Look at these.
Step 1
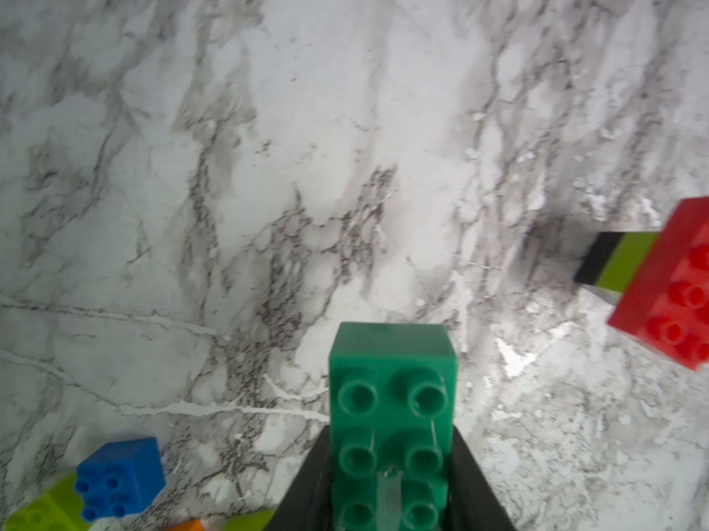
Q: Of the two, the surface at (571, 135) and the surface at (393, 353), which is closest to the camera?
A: the surface at (393, 353)
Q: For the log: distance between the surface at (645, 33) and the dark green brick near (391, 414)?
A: 0.226 m
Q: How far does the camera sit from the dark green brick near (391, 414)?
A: 0.066 m
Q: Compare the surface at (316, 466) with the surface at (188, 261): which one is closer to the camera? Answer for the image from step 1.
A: the surface at (316, 466)
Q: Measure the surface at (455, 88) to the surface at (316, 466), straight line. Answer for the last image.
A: 0.171 m
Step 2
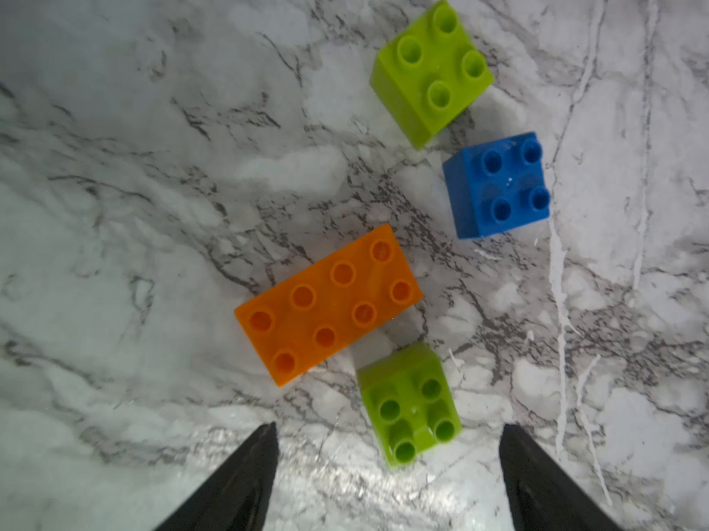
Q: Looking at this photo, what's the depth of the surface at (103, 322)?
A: 0.111 m
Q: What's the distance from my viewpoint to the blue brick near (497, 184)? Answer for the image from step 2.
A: 0.106 m
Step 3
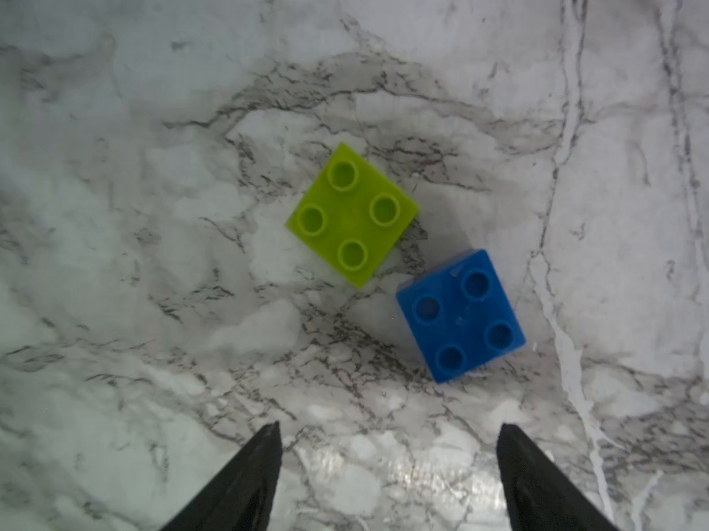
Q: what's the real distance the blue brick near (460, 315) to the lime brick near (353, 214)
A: 0.045 m
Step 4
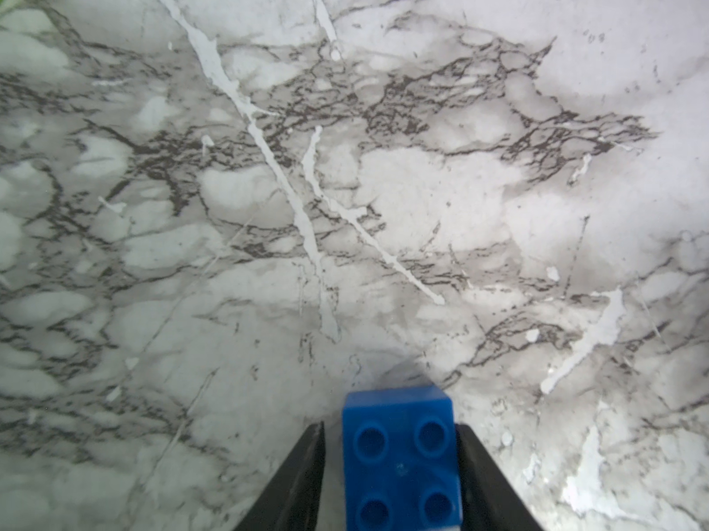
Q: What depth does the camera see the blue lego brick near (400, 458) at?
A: 0.076 m
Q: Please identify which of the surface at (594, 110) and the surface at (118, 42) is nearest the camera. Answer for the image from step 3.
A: the surface at (594, 110)
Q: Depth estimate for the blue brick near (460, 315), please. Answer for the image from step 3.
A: 0.089 m
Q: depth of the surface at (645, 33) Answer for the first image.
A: 0.147 m
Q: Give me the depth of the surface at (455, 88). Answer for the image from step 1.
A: 0.156 m
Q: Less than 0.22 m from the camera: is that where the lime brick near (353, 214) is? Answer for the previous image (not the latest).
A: yes
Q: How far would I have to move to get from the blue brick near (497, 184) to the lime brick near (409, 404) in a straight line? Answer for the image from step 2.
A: 0.082 m
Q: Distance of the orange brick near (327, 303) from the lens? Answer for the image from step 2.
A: 0.107 m
